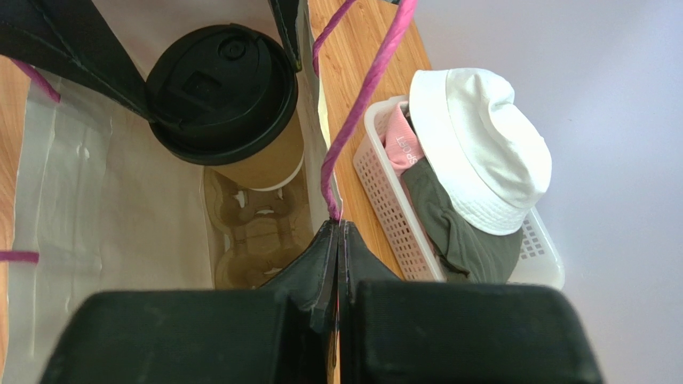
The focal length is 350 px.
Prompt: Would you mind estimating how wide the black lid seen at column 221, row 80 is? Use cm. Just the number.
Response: 7.9

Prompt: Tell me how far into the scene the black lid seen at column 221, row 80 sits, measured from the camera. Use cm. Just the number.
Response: 18.1

